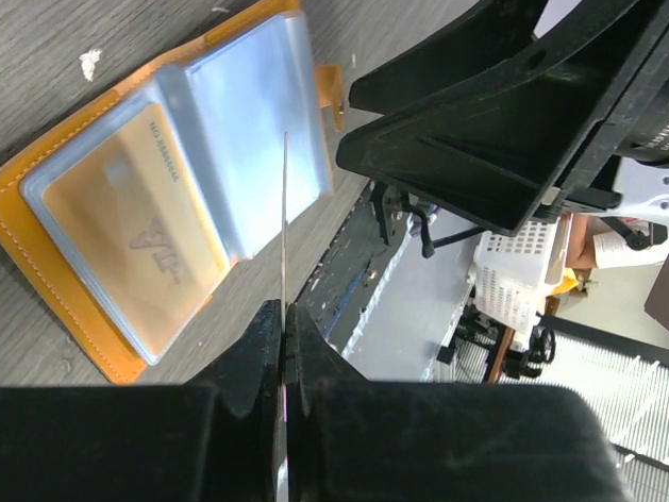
- What is the range offset of the spot at pixel (658, 301) behind the spot at pixel (614, 44)?
a) 170.9 cm b) 88.4 cm
- b) 88.4 cm
- Distance, the spot at pixel (569, 63) to the spot at pixel (658, 301)?
a) 108.0 cm b) 233.7 cm c) 505.4 cm
- a) 108.0 cm
- Which one is deeper in the image, the spot at pixel (630, 103) or the spot at pixel (551, 333)?
a) the spot at pixel (630, 103) b) the spot at pixel (551, 333)
- b) the spot at pixel (551, 333)
- Please determine whether the spot at pixel (262, 233) is closer to the camera than the spot at pixel (569, 63).
a) No b) Yes
- a) No
- Give the depth of the spot at pixel (70, 377) relative to the camera.
a) 29.9 cm b) 16.0 cm
- b) 16.0 cm
- Could you work out the distance between the spot at pixel (551, 333) and the spot at pixel (262, 233)?
a) 438.1 cm b) 798.3 cm
- a) 438.1 cm
- The spot at pixel (70, 377) from the spot at pixel (614, 44), distance?
a) 11.3 cm b) 21.6 cm
- b) 21.6 cm
